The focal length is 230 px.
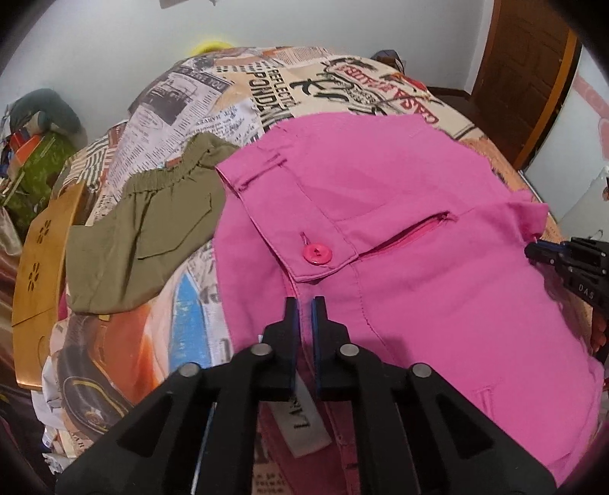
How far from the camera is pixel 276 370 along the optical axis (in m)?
0.07

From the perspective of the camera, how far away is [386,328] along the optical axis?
11.8 centimetres

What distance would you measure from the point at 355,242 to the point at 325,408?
98 millimetres

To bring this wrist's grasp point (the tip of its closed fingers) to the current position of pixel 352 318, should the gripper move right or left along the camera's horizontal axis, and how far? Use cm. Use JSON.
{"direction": "right", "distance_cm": 2.6}

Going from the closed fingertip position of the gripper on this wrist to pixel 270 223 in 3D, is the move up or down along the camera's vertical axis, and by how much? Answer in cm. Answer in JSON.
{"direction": "up", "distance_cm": 4.9}

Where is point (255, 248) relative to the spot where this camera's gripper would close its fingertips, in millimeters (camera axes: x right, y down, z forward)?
(-32, -33, 17)

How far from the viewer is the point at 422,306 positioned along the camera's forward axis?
0.414 ft

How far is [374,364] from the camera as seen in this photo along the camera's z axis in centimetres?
6.9

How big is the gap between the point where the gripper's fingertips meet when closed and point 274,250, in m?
0.04

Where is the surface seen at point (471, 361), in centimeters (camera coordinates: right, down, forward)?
(9.5, 6.7, 9.7)

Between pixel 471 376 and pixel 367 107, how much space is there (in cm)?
35.6

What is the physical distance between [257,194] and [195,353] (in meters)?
0.12

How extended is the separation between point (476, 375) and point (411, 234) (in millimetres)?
104

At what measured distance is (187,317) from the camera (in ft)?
0.46

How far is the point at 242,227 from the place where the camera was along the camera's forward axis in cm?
15.9

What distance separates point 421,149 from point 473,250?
0.13 m

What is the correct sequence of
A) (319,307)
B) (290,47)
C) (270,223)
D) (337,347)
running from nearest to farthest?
1. (337,347)
2. (319,307)
3. (270,223)
4. (290,47)

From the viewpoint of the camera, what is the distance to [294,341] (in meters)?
0.09

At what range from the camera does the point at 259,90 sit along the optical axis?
15.01 inches

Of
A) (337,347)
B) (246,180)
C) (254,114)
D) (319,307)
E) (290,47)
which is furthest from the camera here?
(290,47)

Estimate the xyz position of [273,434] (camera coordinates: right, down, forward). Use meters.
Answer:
(-0.015, 0.085, 0.079)

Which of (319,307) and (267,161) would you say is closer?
(319,307)

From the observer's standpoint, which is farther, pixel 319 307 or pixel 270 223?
pixel 270 223

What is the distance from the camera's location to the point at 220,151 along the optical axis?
0.27 m

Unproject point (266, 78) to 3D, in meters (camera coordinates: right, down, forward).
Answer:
(-0.083, -0.353, 0.397)

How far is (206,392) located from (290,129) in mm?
225

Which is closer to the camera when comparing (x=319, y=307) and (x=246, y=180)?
(x=319, y=307)
